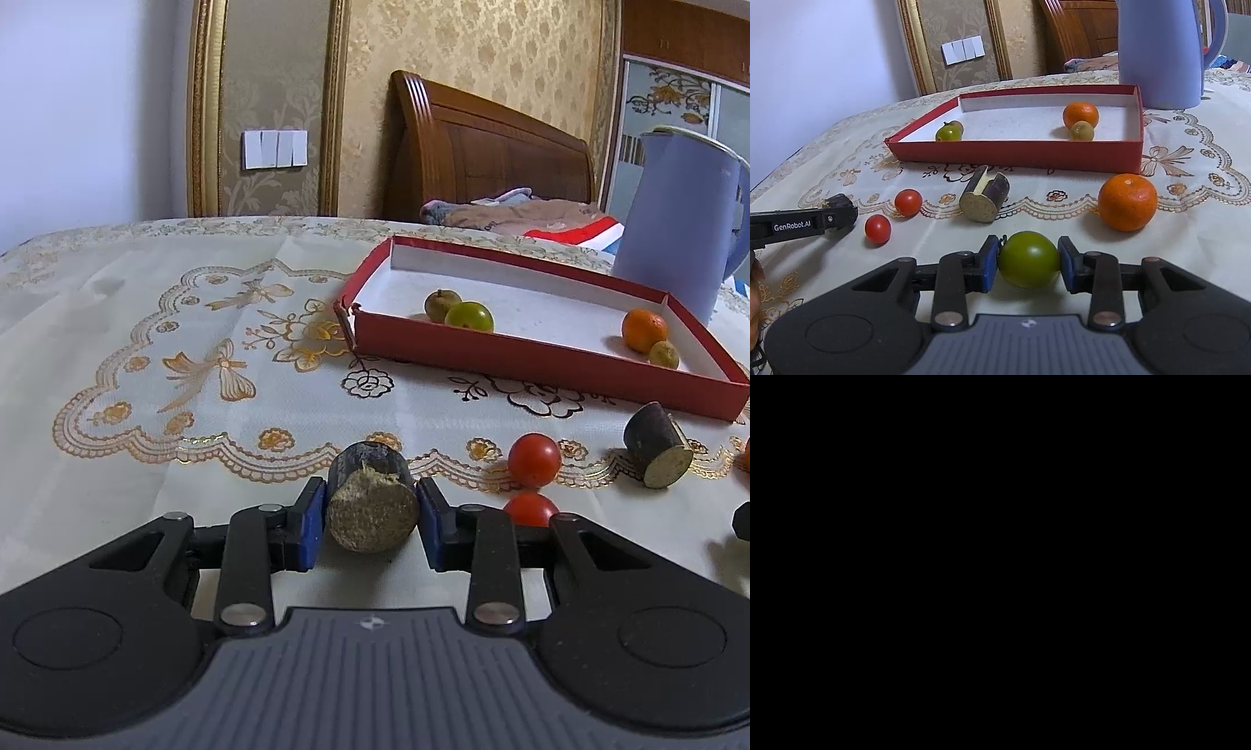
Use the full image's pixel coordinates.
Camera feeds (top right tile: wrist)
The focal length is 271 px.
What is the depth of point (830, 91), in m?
0.821
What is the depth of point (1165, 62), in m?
0.346
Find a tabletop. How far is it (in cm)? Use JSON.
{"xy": [1216, 236], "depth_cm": 15.7}
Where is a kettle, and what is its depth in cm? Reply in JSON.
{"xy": [1159, 41], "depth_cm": 33.4}
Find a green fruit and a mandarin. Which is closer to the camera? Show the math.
Green fruit: at (1029, 259), depth ≈ 11.9 cm
Mandarin: at (1080, 114), depth ≈ 30.9 cm
Depths: 11.9 < 30.9
Answer: green fruit
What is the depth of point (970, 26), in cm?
98.4
